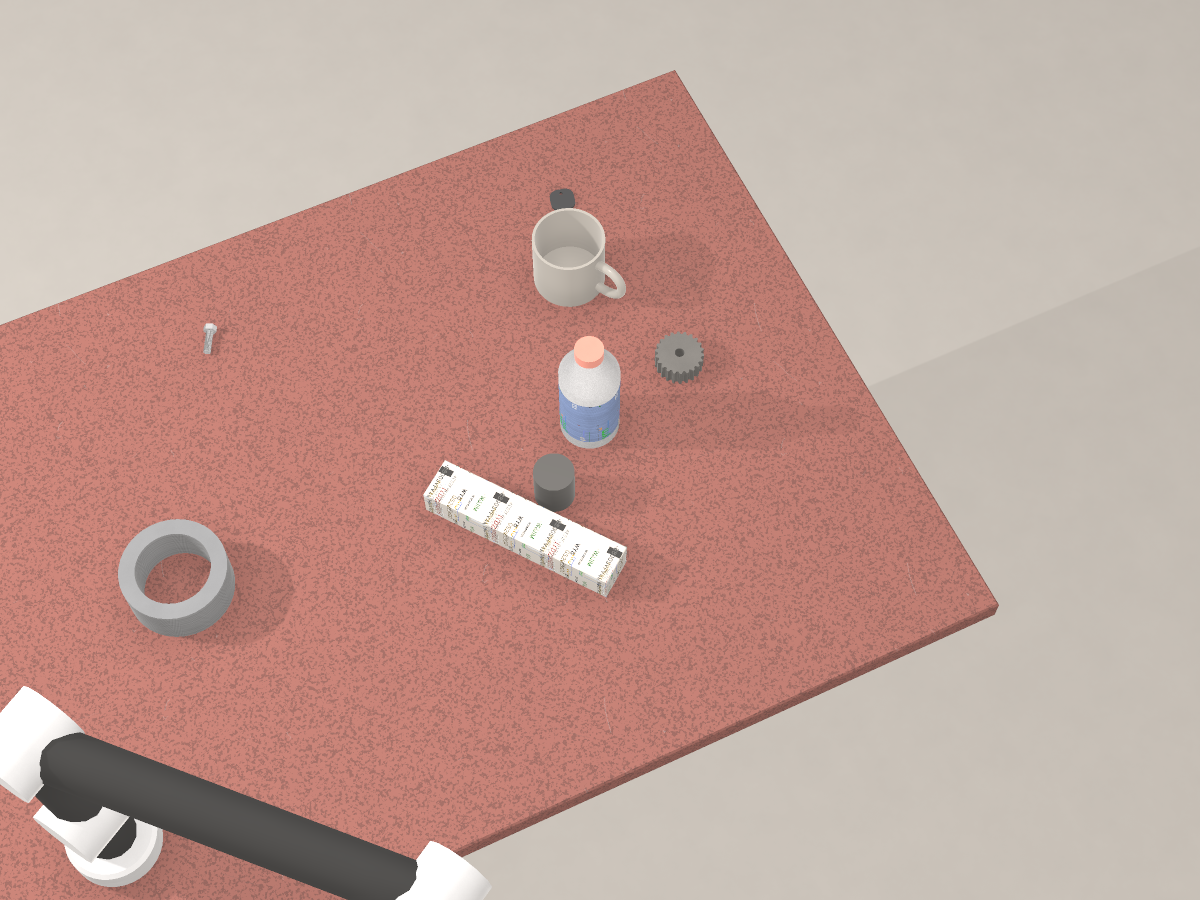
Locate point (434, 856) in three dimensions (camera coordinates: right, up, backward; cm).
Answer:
(-13.8, -33.9, -159.2)

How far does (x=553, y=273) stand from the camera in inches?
80.41

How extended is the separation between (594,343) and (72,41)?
1.579 m

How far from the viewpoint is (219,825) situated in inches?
62.25

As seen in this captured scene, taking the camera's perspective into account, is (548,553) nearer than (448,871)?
No

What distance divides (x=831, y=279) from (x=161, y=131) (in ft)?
3.550

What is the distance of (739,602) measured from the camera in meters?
1.939

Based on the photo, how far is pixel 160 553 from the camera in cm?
194.6

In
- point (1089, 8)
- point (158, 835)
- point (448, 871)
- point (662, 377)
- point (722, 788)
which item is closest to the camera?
point (448, 871)

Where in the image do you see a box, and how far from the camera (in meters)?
(525,528), 1.935 meters

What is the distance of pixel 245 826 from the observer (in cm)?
158.2

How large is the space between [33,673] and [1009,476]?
1443 mm

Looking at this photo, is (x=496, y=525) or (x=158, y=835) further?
(x=496, y=525)

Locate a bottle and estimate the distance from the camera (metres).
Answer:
(589, 394), 1.918 metres

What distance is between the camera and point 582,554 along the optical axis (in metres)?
1.922

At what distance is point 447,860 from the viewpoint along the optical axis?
158.7cm

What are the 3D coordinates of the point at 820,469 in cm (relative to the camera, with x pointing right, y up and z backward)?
(23.2, -2.1, -200.7)

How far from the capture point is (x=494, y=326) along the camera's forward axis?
2086 mm

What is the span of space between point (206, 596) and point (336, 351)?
1.075 ft
